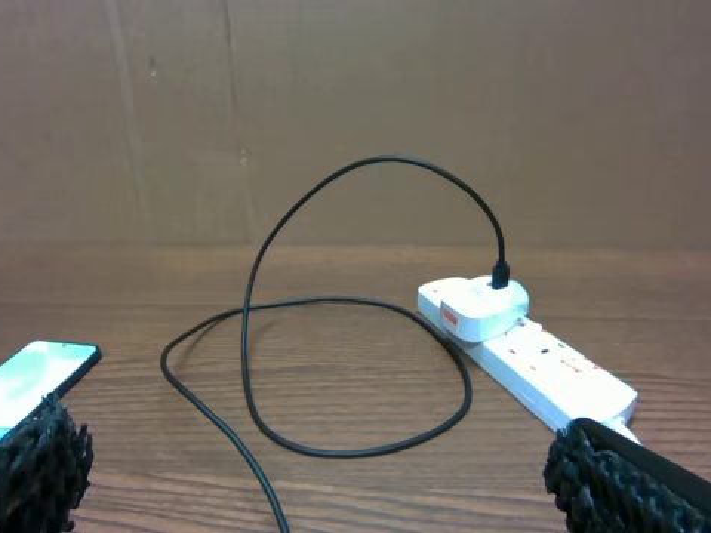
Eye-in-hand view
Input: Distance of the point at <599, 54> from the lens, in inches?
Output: 20.9 in
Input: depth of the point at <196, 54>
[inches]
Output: 21.7 in
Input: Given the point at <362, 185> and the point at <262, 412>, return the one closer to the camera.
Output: The point at <262, 412>
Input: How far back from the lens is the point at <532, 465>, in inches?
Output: 12.3 in
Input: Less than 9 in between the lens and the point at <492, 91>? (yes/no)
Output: No
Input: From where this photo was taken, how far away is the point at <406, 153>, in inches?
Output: 23.1 in
